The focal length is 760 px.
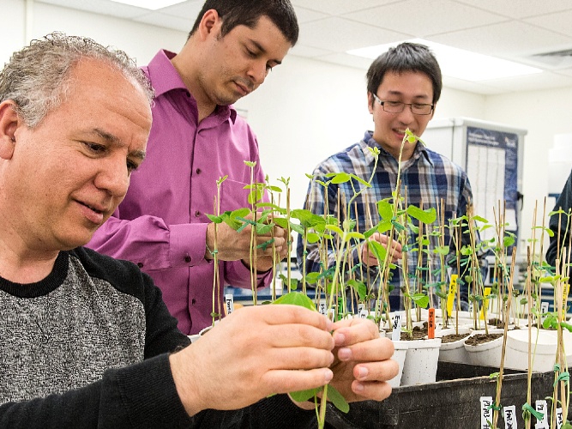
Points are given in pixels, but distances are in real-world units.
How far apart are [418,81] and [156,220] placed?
3.14 feet

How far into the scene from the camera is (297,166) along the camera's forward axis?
6.52 metres

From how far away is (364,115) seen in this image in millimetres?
7040

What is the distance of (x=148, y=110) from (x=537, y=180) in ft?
23.5

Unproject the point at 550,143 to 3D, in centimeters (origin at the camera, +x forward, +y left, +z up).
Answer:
(752, -267, 72)

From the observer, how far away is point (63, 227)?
3.22 feet

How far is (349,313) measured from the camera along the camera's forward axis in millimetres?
1523

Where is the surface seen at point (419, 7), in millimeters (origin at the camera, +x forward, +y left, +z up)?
(4801, -849, 1317)

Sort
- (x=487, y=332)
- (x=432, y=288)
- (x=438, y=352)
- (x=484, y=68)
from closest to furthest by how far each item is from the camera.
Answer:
(x=438, y=352) < (x=487, y=332) < (x=432, y=288) < (x=484, y=68)

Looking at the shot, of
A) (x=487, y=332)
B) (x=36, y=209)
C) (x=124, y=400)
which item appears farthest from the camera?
(x=487, y=332)

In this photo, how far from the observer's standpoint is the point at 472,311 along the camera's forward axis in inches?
68.3

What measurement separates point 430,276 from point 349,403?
62 centimetres

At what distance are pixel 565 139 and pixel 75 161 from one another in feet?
18.7

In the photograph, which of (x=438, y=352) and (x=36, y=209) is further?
(x=438, y=352)

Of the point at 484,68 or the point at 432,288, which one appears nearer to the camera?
the point at 432,288

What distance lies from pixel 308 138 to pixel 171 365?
19.3ft

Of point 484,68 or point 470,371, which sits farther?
point 484,68

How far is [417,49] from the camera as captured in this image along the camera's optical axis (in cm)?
216

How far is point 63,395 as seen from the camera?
0.78 m

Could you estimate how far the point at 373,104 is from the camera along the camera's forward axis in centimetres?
222

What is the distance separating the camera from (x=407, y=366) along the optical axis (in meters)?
1.23

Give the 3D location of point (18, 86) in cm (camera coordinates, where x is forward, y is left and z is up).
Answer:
(100, 33, 16)

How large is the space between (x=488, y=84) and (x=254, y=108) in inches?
105
